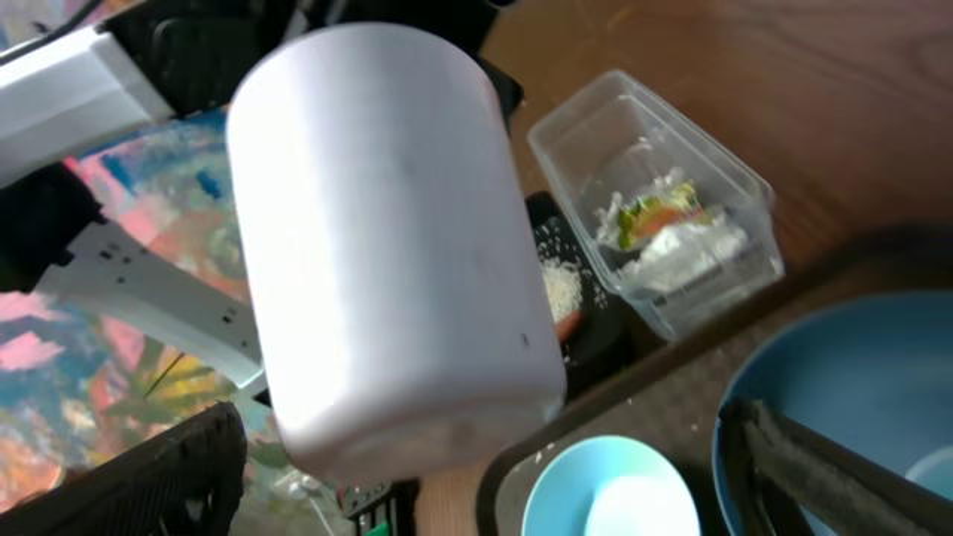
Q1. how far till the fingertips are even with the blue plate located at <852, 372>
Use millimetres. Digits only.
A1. 176

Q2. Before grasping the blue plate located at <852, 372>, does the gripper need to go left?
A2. no

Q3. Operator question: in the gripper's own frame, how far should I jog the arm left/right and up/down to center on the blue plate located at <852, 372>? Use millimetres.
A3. 238 to the right, 115 down

